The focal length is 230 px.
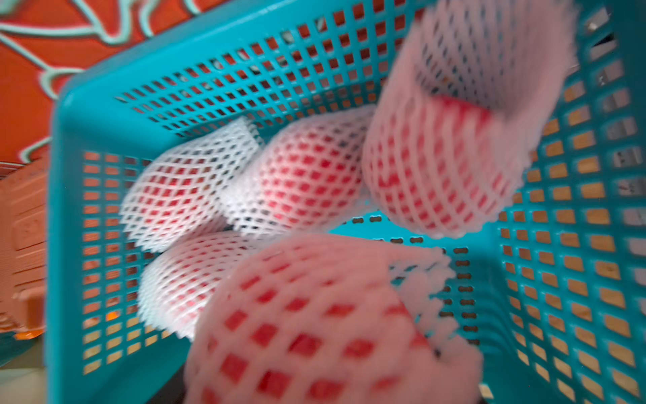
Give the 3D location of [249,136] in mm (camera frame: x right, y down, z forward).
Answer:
(-54, -46, 184)

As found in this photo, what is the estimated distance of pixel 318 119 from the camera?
0.15 metres

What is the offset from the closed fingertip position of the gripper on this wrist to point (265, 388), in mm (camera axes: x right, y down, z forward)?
(-12, -12, -46)

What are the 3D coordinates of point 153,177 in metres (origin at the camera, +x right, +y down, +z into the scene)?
(-0.136, -0.015, 0.190)

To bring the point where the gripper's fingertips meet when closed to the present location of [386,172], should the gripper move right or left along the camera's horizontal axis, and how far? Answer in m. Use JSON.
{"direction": "right", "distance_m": 0.034}

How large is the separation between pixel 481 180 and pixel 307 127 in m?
0.10

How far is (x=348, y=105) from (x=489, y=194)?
12.5 cm

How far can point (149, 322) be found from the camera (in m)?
0.20

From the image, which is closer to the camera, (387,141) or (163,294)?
(387,141)

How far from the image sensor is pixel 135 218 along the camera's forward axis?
0.19m

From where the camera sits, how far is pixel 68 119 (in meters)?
0.18

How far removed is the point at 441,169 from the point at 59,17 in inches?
9.91

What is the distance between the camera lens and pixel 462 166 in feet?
0.30

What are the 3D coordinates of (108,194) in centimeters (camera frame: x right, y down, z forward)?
(-18.6, -0.2, 20.2)

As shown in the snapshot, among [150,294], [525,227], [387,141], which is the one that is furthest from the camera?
[150,294]

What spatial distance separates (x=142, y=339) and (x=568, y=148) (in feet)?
1.08

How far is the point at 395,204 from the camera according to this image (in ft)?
0.38

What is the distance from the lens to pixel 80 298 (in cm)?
17.9

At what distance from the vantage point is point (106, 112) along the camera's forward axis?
7.68 inches

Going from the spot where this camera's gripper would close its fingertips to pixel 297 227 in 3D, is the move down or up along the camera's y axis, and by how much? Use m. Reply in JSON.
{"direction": "up", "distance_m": 0.031}

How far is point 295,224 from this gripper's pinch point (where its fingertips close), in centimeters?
6.9

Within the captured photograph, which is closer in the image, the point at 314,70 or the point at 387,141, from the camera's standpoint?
the point at 387,141

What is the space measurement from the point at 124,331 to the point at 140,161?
0.15m

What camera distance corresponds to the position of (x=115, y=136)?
210 mm

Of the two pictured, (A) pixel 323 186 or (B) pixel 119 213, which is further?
(B) pixel 119 213

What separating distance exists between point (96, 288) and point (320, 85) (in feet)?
0.79

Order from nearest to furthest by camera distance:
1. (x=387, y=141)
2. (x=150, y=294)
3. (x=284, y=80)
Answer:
(x=387, y=141)
(x=284, y=80)
(x=150, y=294)
